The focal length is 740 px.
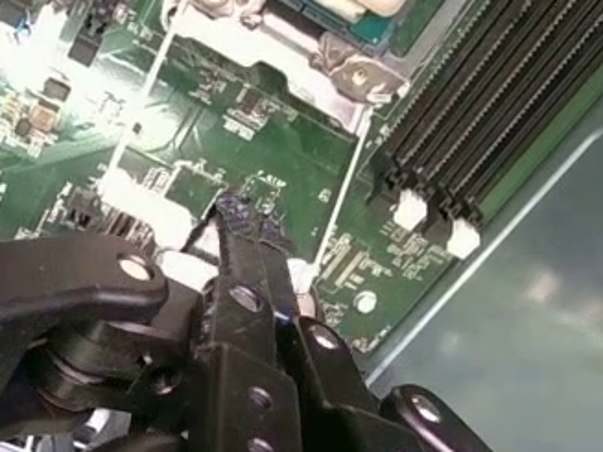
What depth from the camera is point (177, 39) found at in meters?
0.207

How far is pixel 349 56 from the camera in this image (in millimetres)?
211

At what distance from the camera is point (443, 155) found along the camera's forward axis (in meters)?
0.231

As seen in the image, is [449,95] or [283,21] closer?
[283,21]

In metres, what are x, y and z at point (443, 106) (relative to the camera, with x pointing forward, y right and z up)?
(0.226, 0.040, 0.035)

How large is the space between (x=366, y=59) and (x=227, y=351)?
0.131 meters

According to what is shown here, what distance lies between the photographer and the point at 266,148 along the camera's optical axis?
226 millimetres

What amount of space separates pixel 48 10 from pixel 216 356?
0.409 feet

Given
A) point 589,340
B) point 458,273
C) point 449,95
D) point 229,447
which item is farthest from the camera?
point 458,273

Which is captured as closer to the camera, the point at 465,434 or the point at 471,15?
the point at 465,434

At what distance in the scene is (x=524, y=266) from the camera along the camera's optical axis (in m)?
0.228

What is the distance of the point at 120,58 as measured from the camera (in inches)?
8.13

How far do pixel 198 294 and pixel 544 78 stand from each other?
0.459 ft

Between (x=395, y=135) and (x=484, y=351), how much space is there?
6.9cm

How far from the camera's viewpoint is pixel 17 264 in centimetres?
9.5

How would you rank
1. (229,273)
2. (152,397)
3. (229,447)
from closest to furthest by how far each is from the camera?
(229,447)
(152,397)
(229,273)

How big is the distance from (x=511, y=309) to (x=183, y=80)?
0.116 metres

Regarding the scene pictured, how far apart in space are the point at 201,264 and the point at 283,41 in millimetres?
82

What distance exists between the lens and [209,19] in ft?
0.643

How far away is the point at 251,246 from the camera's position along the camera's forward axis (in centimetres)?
15.2

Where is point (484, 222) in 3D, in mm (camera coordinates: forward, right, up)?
(240, 56, 1)

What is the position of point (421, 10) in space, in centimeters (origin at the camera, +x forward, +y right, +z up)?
(21.1, 3.2, 5.8)

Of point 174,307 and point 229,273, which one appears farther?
point 229,273
